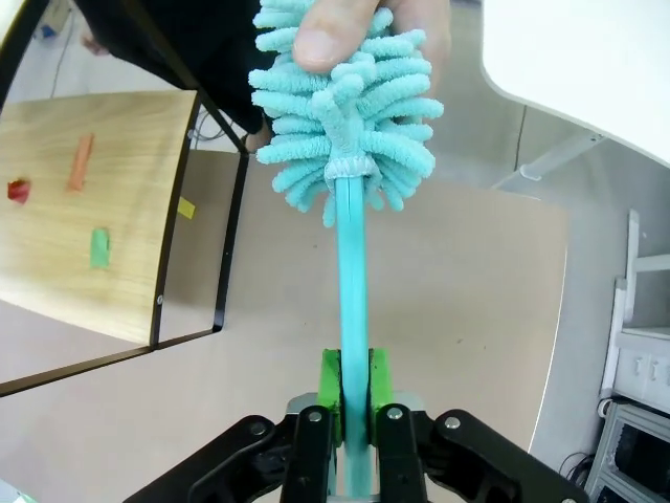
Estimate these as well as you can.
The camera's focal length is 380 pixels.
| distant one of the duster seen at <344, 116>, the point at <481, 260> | the point at <481, 260> |
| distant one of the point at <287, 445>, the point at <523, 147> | the point at <523, 147> |
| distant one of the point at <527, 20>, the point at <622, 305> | the point at <622, 305> |
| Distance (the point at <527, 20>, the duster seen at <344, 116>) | 48 centimeters |
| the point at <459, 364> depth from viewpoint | 40 centimeters |
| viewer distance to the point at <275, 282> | 43 centimeters |
